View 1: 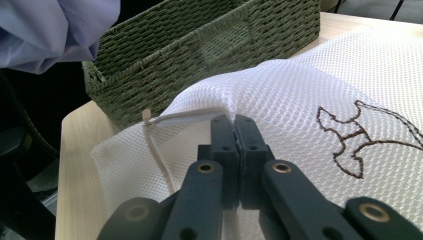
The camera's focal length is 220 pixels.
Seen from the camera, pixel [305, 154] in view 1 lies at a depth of 170 millimeters.
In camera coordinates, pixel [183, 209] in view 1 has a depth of 55 millimeters.
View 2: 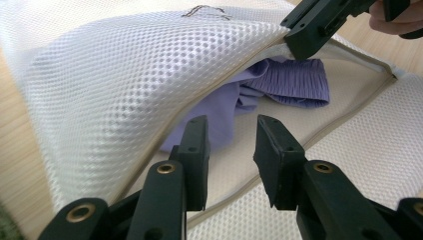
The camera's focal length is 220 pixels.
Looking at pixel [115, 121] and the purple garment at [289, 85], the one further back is the purple garment at [289, 85].
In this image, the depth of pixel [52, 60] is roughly 180 millimeters.
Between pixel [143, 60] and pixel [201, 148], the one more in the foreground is pixel [201, 148].
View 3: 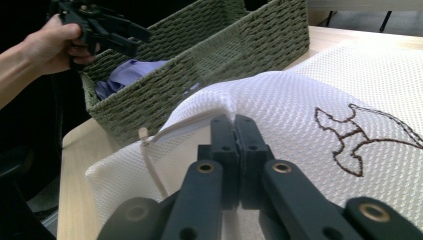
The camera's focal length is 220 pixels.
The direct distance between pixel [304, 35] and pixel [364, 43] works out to 96 millimeters.
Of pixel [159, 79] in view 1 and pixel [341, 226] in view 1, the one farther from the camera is pixel [159, 79] in view 1.
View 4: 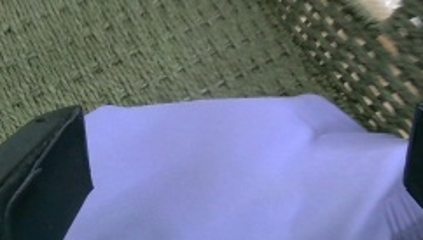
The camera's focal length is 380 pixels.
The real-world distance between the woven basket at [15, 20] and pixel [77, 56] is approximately 50 millimeters.
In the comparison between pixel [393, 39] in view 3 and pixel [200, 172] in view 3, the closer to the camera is pixel [200, 172] in view 3.
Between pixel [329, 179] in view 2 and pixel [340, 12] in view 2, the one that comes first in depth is pixel [329, 179] in view 2.
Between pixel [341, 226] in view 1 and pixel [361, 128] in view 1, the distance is 171 millimeters.
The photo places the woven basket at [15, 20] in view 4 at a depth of 242 millimeters.
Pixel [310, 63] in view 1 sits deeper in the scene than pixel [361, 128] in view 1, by 153 millimeters.
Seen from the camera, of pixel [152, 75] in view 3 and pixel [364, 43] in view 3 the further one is pixel [364, 43] in view 3.
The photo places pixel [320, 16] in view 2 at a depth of 133 millimeters.
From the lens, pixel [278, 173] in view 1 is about 69 millimeters away.
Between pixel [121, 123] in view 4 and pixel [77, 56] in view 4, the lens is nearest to pixel [121, 123] in view 4.
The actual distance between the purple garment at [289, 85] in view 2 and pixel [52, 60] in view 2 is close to 220 millimeters.
